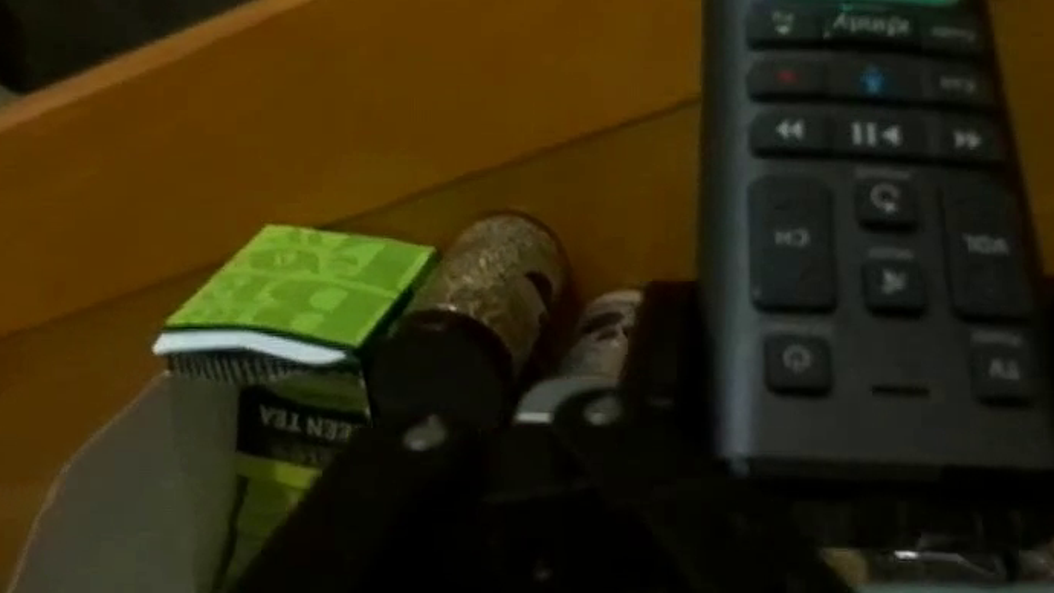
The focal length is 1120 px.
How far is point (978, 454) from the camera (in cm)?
12.7
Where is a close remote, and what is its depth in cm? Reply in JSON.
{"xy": [866, 236], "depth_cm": 14.6}
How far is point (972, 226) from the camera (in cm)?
14.8
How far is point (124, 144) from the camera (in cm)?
44.4
